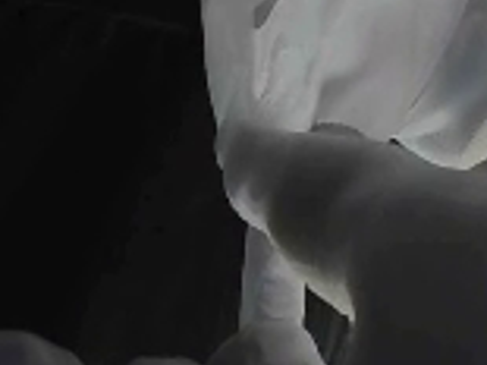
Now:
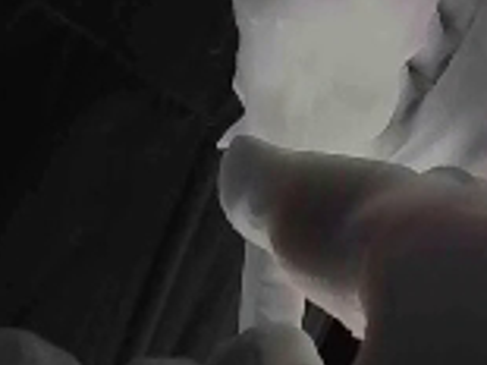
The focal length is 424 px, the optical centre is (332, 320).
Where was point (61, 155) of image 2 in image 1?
[170, 137]
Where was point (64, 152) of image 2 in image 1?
[173, 134]
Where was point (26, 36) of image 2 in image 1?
[117, 47]
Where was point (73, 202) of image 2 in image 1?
[189, 174]
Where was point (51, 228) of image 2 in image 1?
[172, 201]
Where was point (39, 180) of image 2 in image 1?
[154, 164]
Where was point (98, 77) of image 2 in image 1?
[192, 59]
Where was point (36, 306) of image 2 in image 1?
[167, 270]
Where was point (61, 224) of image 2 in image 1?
[180, 196]
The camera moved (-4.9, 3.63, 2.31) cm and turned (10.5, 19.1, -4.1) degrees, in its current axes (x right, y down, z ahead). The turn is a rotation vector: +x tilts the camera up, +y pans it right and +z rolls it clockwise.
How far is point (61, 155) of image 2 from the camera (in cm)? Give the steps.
In image 1: (170, 137)
Lens distortion: too large to triangulate
Depth by eye: about 49.0 cm
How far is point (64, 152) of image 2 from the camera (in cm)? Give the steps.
In image 1: (173, 134)
Lens distortion: too large to triangulate
Depth by eye: about 49.3 cm
